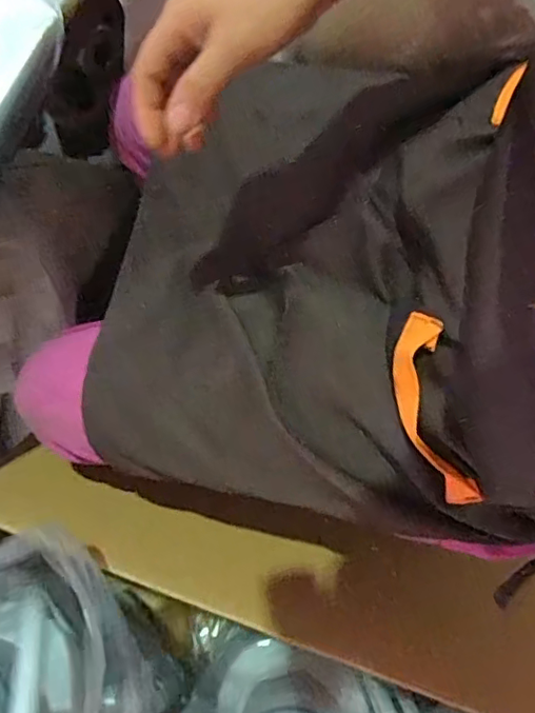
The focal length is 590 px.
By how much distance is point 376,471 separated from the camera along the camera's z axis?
0.447m

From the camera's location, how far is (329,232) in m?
0.488

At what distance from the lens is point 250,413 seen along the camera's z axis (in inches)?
18.11

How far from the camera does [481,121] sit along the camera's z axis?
430 millimetres

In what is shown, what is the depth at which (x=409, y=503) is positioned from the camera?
44.9 cm

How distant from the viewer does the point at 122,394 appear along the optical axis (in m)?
0.473

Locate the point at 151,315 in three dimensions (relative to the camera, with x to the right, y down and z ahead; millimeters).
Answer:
(-104, -43, 498)

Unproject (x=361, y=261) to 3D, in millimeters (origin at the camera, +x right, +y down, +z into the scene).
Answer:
(74, -86, 484)

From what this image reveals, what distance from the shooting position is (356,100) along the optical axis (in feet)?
1.574

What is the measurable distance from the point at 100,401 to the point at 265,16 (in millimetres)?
311

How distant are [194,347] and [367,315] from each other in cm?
14.2

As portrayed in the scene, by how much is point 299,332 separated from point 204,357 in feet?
0.260

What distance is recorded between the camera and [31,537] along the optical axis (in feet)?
1.476

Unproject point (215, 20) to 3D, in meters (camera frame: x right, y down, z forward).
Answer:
(-0.030, -0.188, 0.299)

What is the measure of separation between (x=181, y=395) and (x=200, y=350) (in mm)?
39

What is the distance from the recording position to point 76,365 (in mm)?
497
